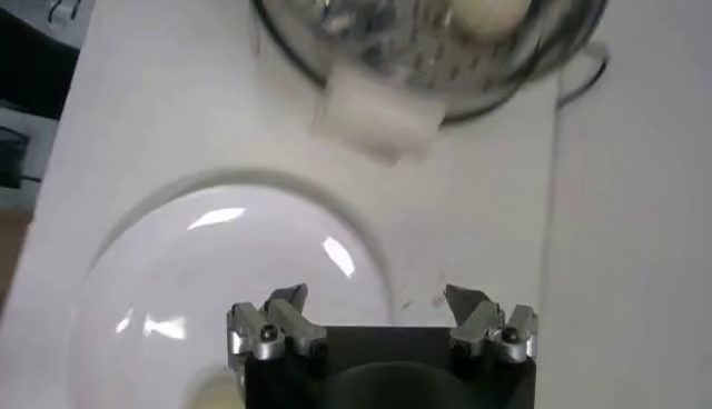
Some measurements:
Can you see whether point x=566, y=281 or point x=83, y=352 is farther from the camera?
Point x=566, y=281 is further away.
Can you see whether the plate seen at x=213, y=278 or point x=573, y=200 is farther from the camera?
Point x=573, y=200 is further away.
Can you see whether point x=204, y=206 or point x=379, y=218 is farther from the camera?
Point x=379, y=218 is further away.
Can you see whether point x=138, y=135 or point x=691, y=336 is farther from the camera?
Point x=138, y=135 is further away.
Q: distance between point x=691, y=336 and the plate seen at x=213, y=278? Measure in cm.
I'd say 44.6 cm.
